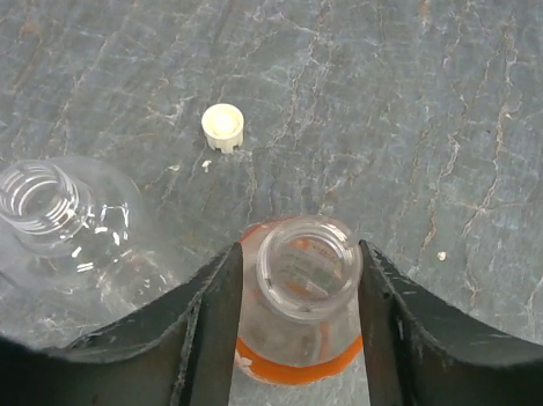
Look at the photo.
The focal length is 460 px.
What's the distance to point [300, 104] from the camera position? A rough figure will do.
16 inches
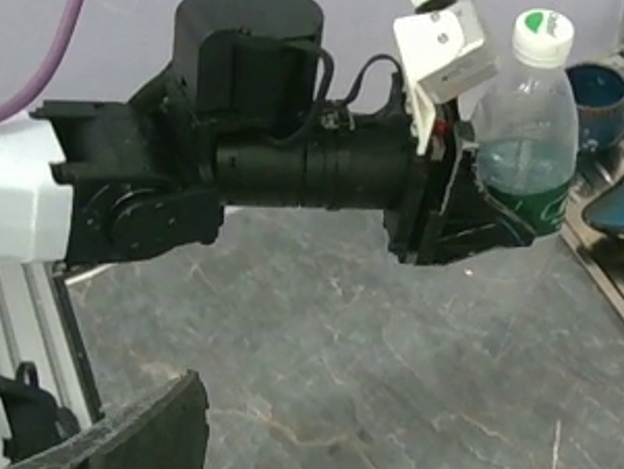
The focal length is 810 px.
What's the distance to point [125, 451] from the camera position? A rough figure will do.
5 inches
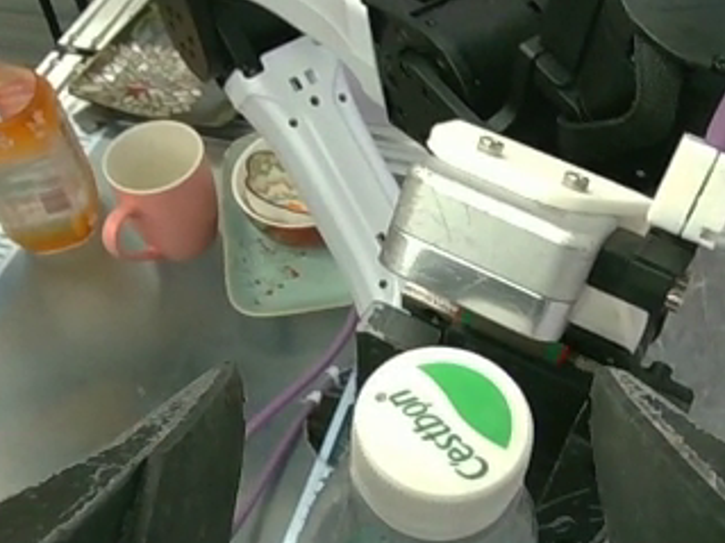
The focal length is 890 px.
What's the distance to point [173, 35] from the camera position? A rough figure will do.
21 inches
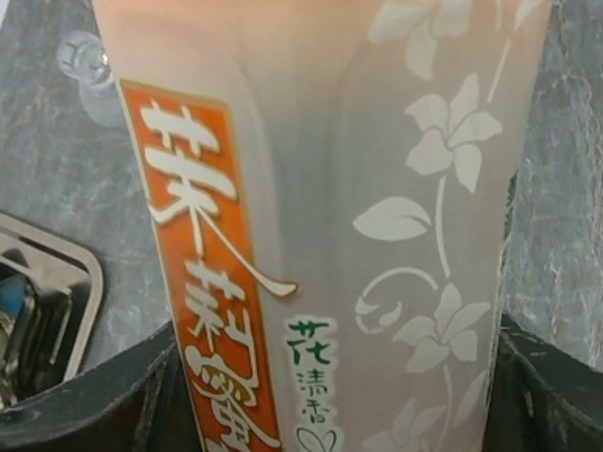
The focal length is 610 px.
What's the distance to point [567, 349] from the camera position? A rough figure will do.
14 inches
